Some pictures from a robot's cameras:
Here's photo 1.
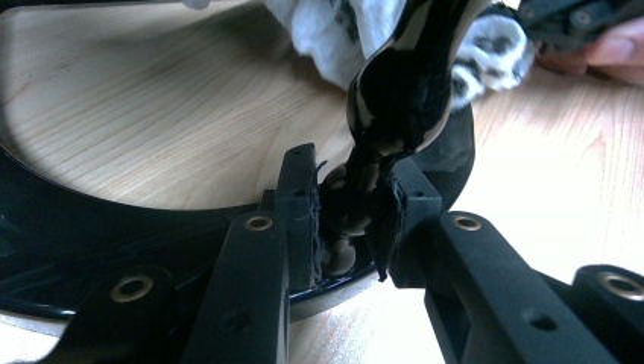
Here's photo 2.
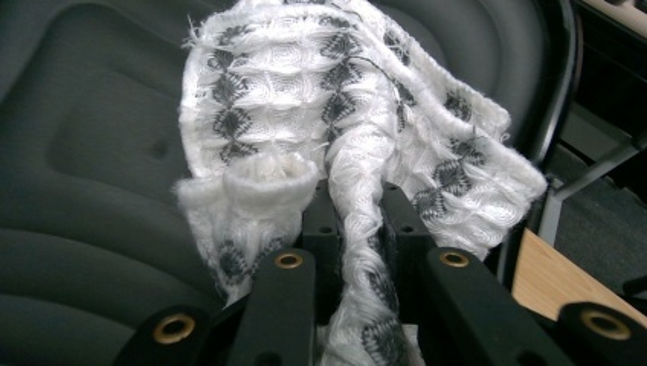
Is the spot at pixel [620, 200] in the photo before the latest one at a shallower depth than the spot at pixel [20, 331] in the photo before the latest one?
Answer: No
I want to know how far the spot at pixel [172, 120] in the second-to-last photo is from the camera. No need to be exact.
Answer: About 6 in
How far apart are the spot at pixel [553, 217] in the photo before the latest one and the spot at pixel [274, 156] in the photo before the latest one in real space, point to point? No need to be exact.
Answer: About 5 in
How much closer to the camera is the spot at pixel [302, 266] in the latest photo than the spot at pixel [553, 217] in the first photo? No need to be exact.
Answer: 3 in
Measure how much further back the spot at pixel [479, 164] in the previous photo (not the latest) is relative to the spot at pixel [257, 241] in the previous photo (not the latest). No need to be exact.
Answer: About 4 in
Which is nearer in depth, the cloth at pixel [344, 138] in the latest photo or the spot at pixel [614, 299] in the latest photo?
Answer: The cloth at pixel [344, 138] in the latest photo
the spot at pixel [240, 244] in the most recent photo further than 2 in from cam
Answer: Yes
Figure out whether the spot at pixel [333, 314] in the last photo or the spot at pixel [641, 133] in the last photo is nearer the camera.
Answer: The spot at pixel [333, 314] in the last photo
